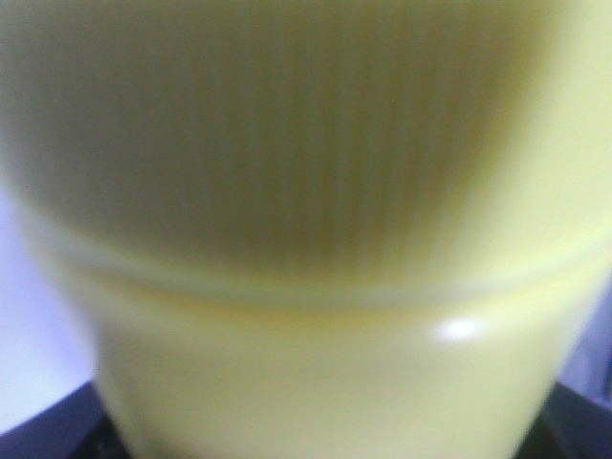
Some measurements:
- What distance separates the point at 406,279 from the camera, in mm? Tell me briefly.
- The range from the camera to the point at 406,279 is 89 mm.
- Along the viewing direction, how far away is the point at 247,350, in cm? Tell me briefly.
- The camera sees the point at 247,350 at a depth of 7.4 cm.
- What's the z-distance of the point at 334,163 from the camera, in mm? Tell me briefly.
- The point at 334,163 has a depth from the camera of 84 mm.
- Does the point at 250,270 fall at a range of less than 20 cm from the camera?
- yes
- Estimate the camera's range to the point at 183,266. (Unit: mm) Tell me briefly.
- The point at 183,266 lies at roughly 79 mm from the camera.
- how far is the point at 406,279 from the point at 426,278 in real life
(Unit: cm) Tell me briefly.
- The point at 426,278 and the point at 406,279 sit about 0.6 cm from each other.
